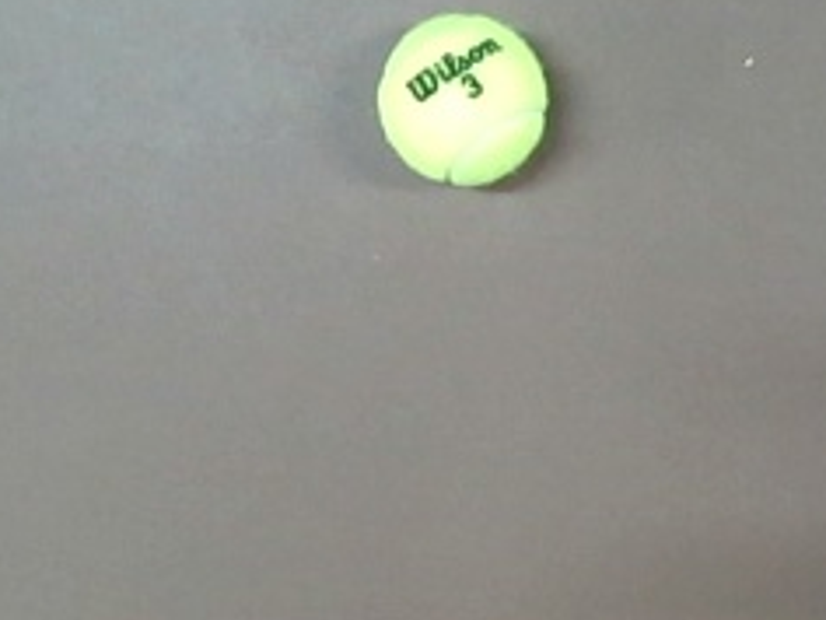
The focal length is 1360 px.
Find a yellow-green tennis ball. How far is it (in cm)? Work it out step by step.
Pixel: (460, 85)
Edges: (379, 99), (547, 99)
Apparent size = 547 - 379 = 168 px
Real size ≈ 6.7 cm
Distance = focal length * real size / apparent size = 1360 * 6.7 / 168 = 54.2 cm
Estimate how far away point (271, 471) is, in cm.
62.9
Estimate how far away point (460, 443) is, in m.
0.62
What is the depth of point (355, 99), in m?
0.59
